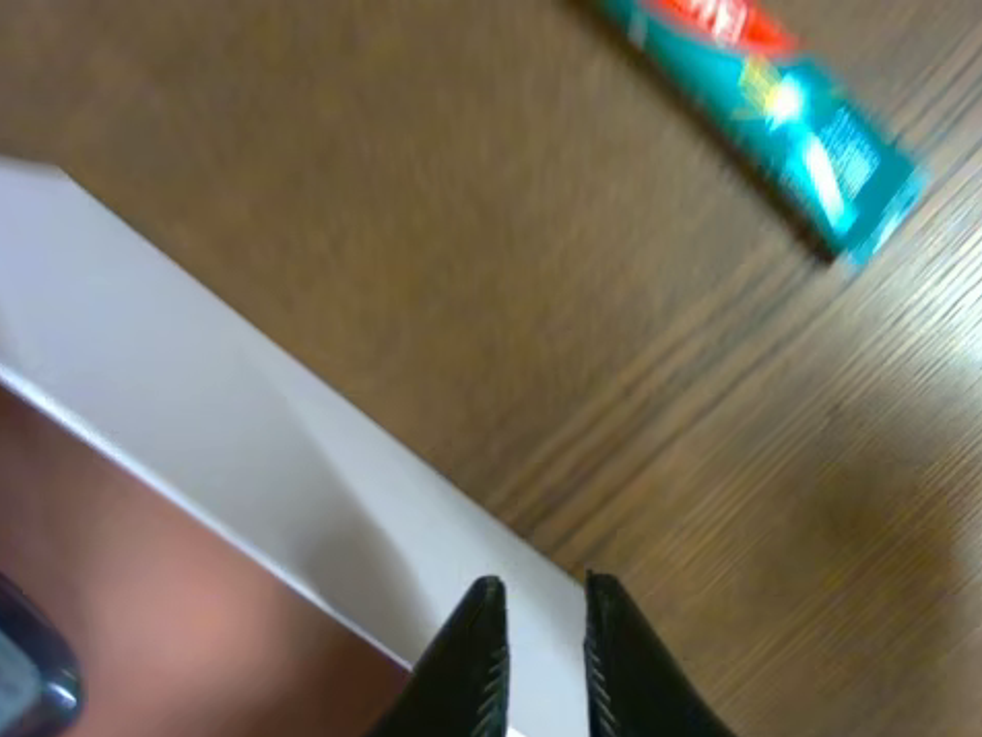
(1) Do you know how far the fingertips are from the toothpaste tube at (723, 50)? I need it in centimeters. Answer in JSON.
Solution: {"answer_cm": 14}
